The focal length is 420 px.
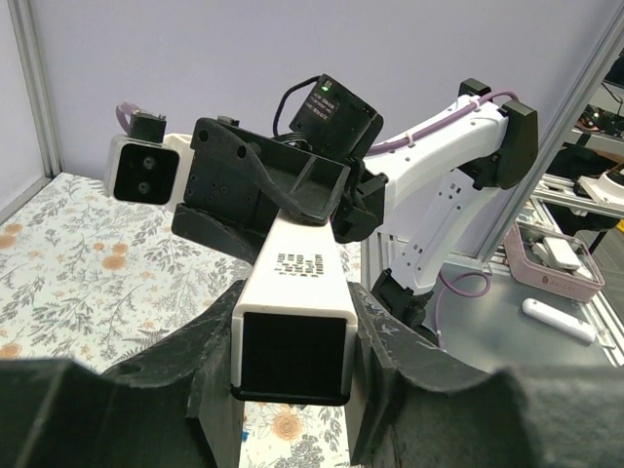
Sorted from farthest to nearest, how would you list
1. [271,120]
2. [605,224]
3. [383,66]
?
[605,224] > [271,120] > [383,66]

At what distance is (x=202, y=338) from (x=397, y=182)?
0.35 m

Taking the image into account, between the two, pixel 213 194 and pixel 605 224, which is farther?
pixel 605 224

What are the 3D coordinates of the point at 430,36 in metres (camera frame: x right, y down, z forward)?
(0.211, -0.352, 0.748)

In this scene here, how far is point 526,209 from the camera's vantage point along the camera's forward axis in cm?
121.5

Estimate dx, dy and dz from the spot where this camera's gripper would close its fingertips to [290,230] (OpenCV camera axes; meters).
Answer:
(-0.005, -0.022, 0.029)

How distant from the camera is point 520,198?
900mm

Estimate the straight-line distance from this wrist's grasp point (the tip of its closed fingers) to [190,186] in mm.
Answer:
162

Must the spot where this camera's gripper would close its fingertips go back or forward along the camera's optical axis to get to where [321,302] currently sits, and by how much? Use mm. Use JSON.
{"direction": "back", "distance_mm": 51}

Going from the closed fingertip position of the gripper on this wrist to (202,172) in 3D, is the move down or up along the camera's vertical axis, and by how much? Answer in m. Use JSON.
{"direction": "up", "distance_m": 0.061}

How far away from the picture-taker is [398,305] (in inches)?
25.49

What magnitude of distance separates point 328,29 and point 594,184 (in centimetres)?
112.8

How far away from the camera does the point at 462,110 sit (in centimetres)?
47.2

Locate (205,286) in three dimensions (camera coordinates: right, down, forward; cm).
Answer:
(-19.7, 9.6, 77.0)

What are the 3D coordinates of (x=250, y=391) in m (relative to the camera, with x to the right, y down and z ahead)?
(-0.014, 0.037, 0.097)

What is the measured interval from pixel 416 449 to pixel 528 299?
94.3 centimetres

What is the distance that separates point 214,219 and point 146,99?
27.94 inches

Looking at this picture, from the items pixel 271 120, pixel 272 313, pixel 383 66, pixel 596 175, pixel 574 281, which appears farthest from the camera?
pixel 596 175

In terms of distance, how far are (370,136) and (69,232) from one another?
27.01 inches

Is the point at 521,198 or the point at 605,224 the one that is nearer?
the point at 521,198

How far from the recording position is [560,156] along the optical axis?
1.51 meters

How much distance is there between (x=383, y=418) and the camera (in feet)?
0.27

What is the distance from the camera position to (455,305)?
2.835 ft

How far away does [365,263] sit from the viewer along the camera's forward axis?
0.91m

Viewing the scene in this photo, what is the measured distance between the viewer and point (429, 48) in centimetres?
76.0

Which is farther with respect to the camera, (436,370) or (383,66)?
(383,66)

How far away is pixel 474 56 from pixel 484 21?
0.06m
